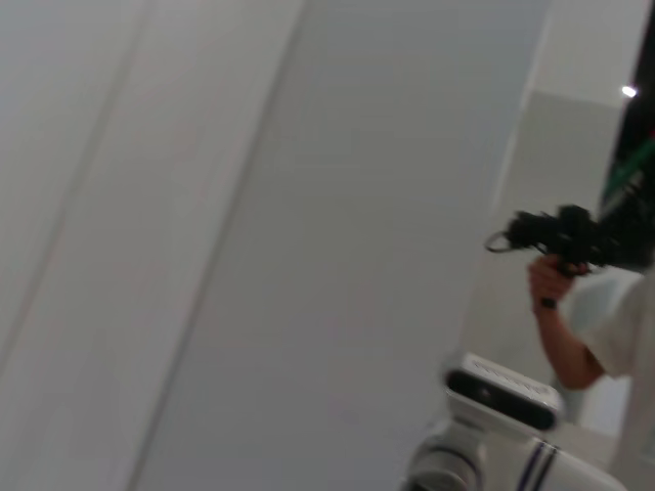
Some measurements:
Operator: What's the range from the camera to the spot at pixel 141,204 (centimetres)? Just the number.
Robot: 73.7
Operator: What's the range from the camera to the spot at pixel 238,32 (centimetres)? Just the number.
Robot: 86.2
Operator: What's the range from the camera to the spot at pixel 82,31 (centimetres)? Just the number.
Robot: 55.3
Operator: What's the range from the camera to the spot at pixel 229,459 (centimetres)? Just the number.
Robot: 92.6
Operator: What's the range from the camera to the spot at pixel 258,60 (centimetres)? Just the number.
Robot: 95.4
